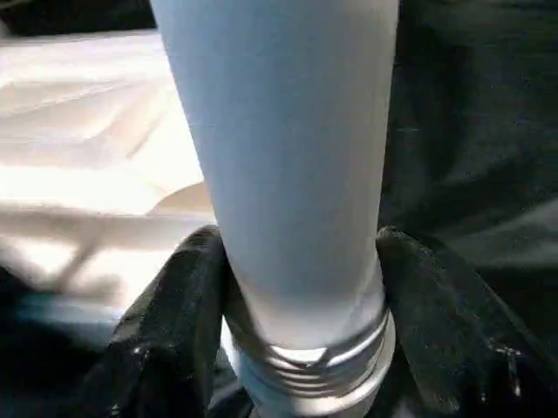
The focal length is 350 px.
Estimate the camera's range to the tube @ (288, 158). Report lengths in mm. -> 61
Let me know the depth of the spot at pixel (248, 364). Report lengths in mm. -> 98
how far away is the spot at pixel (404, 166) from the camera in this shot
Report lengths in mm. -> 226
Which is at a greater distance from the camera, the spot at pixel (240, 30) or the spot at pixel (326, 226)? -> spot at pixel (326, 226)
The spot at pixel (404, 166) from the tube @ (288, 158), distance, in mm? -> 186
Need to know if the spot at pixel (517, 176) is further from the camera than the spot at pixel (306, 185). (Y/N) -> Y
